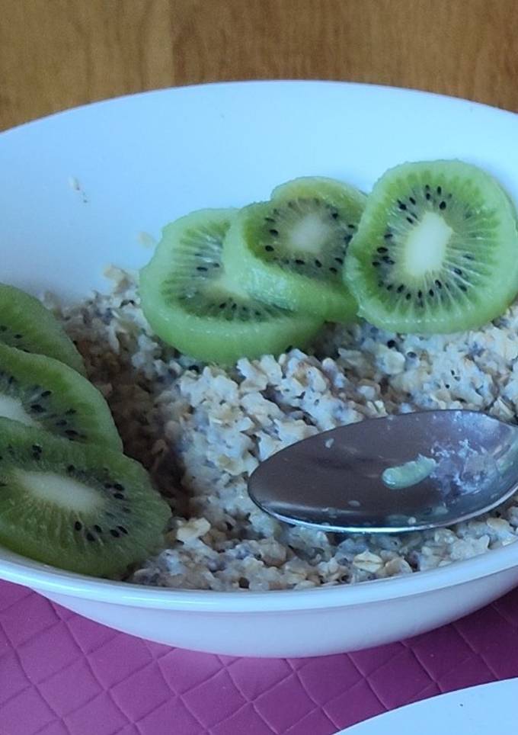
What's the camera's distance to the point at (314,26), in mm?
It's 444 millimetres away.
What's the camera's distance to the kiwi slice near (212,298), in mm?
It's 360 millimetres away.
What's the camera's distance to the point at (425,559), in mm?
It's 309 millimetres away.
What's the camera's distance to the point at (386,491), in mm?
It's 322 millimetres away.
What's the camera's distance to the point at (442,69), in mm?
It's 446 millimetres away.
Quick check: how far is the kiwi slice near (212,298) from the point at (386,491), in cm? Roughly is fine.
Straight line: 7 centimetres.
